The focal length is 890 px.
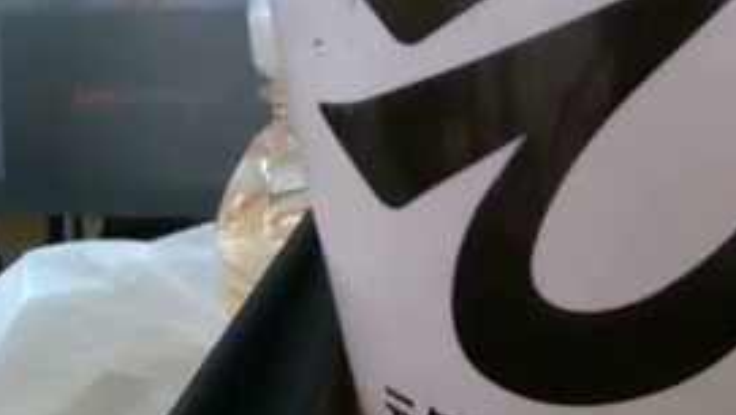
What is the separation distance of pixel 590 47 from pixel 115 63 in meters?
0.429

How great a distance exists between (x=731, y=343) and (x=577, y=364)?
13 mm

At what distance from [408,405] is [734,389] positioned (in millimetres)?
30

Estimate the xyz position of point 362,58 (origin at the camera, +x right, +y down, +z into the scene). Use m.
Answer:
(0.000, -0.011, 0.069)

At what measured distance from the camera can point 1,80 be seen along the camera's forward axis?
0.483m

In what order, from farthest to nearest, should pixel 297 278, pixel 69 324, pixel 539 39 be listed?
pixel 69 324, pixel 297 278, pixel 539 39

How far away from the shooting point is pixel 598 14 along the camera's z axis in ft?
0.192

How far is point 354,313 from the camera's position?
0.278 ft

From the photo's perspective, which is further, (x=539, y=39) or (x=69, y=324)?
(x=69, y=324)

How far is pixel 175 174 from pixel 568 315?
1.323ft

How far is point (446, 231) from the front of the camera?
0.231 feet

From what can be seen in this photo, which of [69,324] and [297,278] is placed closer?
[297,278]

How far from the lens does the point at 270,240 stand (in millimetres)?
203

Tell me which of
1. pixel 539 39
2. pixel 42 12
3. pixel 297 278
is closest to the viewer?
pixel 539 39

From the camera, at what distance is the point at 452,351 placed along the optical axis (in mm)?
75

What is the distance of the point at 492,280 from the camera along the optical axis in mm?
70

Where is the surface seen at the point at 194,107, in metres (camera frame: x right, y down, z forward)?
(-0.081, -0.048, 0.450)

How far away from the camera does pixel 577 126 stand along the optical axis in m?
0.062

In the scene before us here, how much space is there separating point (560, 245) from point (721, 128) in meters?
0.015

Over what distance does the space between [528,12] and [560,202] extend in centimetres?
1.4

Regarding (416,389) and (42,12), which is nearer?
(416,389)

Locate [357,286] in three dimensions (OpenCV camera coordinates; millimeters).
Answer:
(-1, 7, 82)

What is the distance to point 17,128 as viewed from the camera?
1.582ft
